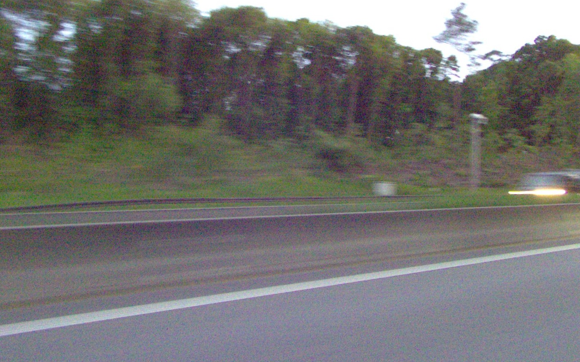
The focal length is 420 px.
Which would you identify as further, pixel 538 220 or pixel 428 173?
pixel 428 173

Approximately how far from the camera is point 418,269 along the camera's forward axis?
6791 mm

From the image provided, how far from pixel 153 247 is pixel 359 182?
111 ft

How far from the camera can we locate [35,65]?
51.0m

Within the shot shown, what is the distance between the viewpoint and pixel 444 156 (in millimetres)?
51631

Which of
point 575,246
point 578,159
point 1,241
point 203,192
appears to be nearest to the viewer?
point 1,241

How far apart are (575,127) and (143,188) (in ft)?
264

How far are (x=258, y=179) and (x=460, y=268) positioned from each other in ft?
89.6

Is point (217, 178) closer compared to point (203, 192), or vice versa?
point (203, 192)

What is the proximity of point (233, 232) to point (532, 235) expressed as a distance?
7574 millimetres

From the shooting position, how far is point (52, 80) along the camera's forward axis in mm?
51921

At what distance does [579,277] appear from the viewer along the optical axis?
6.46m

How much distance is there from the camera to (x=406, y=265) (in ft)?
23.3

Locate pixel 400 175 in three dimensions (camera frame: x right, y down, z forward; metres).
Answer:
(11.62, -0.57, 44.05)

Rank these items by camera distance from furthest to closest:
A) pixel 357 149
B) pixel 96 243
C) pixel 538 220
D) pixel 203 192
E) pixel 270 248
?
pixel 357 149
pixel 203 192
pixel 538 220
pixel 270 248
pixel 96 243

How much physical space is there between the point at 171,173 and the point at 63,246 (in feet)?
99.0

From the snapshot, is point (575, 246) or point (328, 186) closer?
point (575, 246)

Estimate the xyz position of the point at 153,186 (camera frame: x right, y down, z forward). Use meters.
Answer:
(-9.40, 0.39, 28.22)

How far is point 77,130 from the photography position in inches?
2209

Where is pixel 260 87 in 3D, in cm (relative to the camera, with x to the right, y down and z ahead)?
(-561, -1712, 7862)

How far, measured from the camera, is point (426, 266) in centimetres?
696

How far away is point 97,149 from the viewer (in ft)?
173

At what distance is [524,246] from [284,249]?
592cm
